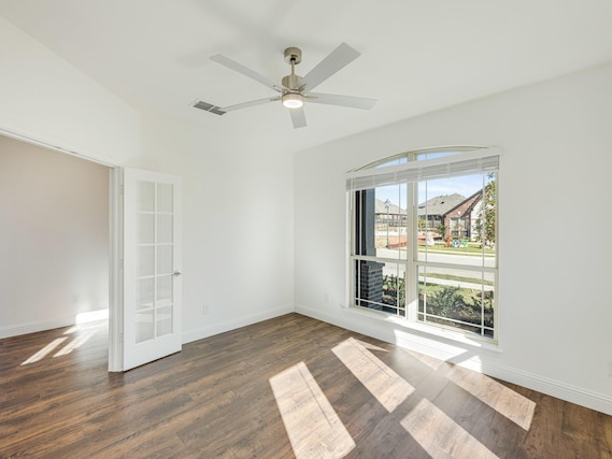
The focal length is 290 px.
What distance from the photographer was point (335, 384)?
108 inches

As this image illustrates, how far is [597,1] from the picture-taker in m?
1.70

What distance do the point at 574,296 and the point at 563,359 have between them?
0.57 meters

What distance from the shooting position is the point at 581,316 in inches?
97.0

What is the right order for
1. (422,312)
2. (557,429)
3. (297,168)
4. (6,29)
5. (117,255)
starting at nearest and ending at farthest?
(6,29)
(557,429)
(117,255)
(422,312)
(297,168)

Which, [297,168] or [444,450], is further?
[297,168]

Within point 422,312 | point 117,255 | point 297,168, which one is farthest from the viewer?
point 297,168

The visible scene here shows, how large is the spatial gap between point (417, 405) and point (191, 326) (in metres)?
2.73

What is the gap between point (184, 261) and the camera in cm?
358

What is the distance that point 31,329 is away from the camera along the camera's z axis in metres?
3.81

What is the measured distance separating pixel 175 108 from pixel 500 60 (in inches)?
121

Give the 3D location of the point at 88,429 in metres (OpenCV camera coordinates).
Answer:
(-1.60, 1.47, 2.06)

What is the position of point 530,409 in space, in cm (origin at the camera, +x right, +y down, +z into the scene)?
(184, 147, 238)

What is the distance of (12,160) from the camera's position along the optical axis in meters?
3.70

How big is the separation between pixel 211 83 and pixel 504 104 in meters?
2.78

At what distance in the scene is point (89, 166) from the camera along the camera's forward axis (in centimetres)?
437

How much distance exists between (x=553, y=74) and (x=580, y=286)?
71.5 inches

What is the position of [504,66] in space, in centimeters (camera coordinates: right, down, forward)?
(161, -132, 234)

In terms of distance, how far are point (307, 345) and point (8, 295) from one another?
399cm

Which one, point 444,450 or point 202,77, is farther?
point 202,77

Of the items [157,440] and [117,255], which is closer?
[157,440]

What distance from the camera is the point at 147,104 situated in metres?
3.04

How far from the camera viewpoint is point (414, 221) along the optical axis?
354 cm
